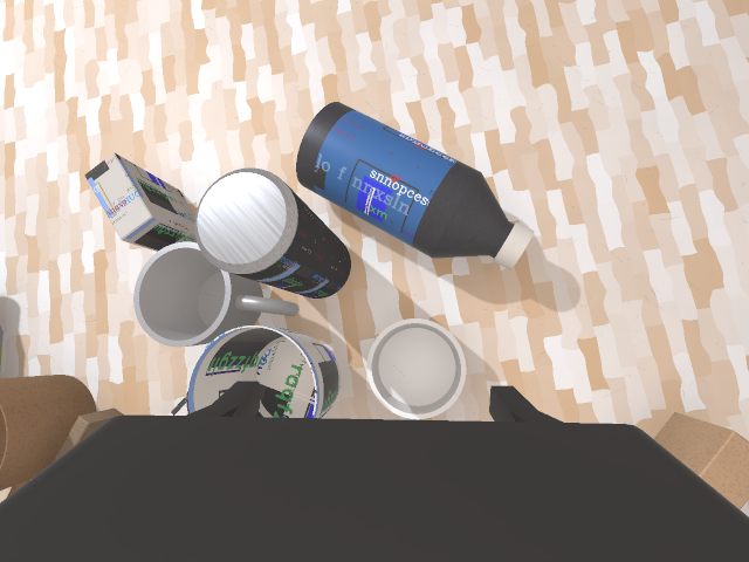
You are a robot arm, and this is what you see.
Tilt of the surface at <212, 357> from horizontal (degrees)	89 degrees
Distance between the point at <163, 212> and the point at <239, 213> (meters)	0.131 m
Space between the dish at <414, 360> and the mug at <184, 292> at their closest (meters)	0.058 m
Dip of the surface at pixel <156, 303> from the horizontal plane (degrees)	87 degrees
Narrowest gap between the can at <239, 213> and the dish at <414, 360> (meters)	0.048 m
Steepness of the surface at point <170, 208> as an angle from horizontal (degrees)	90 degrees
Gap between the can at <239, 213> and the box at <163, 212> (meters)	0.070 m
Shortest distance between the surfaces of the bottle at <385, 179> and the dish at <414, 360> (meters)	0.044 m
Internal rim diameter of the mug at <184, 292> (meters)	0.062 m
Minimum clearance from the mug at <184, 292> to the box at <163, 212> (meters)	0.016 m
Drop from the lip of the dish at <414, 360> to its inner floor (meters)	0.015 m
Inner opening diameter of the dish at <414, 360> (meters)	0.063 m
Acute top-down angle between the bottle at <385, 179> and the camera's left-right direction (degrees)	31 degrees
